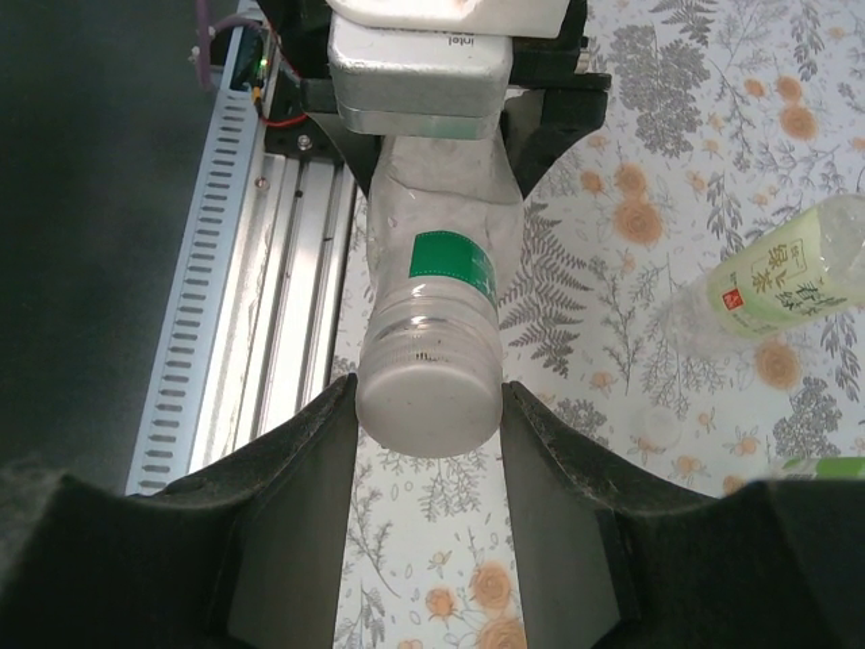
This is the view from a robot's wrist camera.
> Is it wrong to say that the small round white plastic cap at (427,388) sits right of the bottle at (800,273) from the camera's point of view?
Yes.
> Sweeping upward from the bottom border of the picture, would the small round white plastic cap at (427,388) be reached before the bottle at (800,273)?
Yes.
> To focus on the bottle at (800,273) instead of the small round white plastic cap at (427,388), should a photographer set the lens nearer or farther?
Farther.
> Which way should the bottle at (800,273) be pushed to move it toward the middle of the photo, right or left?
Left.
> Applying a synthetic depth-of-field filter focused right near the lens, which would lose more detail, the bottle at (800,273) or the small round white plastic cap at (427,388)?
The bottle.
